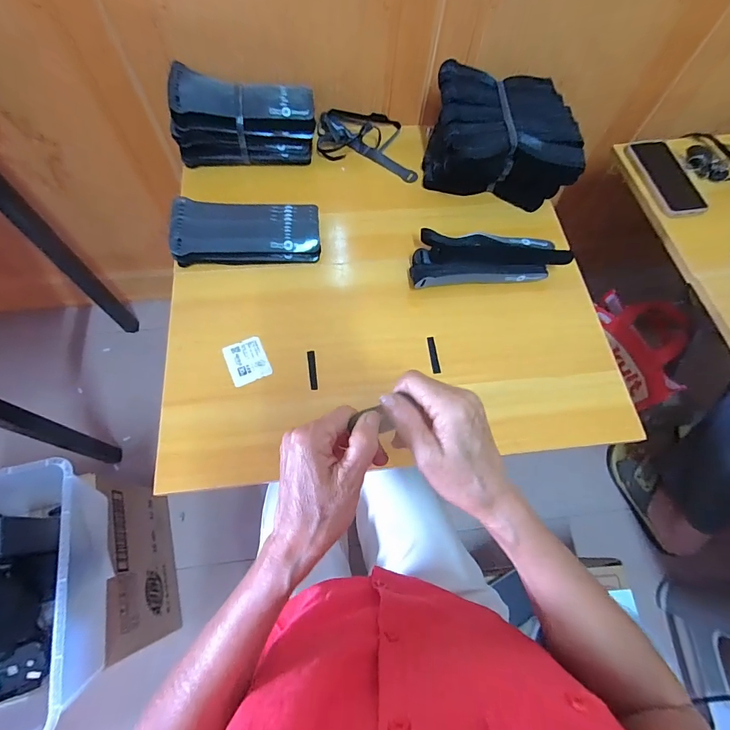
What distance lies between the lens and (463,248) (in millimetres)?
553

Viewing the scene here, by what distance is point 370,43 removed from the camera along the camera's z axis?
23.23 inches

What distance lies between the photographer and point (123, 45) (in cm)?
55.5

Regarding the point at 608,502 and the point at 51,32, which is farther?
the point at 608,502

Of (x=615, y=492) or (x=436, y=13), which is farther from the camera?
(x=615, y=492)

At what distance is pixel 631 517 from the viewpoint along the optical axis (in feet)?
3.02

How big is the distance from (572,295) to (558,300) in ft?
0.07

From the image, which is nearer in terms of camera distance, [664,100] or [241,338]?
[241,338]

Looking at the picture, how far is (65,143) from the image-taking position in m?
0.68

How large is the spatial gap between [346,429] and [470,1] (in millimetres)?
646

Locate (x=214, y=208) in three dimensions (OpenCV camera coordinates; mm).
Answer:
(-215, -224, 559)

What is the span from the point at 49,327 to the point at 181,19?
81.1 centimetres

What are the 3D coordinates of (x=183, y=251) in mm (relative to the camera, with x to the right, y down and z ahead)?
(-250, -156, 537)

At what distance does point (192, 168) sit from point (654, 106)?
84.1cm

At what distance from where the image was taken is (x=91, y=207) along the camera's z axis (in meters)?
0.81

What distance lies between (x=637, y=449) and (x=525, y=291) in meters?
0.65

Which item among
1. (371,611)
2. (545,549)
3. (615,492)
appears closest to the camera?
(545,549)

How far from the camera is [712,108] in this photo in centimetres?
76.4

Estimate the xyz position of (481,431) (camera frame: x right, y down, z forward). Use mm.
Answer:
(81, 46, 271)

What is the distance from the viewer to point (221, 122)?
1.862 ft

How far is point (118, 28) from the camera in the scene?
537 millimetres

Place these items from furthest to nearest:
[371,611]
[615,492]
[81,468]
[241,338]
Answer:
[615,492] > [81,468] > [241,338] > [371,611]

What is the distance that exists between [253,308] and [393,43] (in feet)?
1.50
